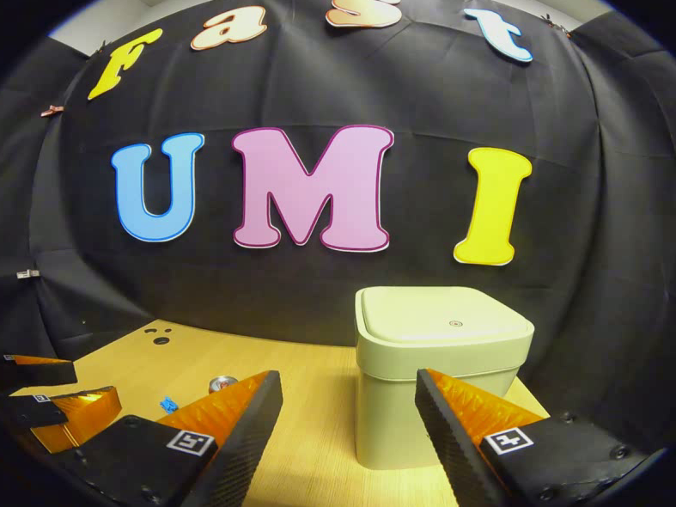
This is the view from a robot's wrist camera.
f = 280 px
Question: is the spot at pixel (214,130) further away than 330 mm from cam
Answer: yes

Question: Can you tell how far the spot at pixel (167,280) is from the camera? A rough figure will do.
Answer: approx. 70 cm

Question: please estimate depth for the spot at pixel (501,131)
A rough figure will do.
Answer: approx. 49 cm

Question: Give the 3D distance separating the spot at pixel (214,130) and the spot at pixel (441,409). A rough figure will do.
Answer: approx. 69 cm

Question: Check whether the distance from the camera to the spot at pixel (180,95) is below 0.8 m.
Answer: yes

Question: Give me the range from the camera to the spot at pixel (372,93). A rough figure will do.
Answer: approx. 50 cm

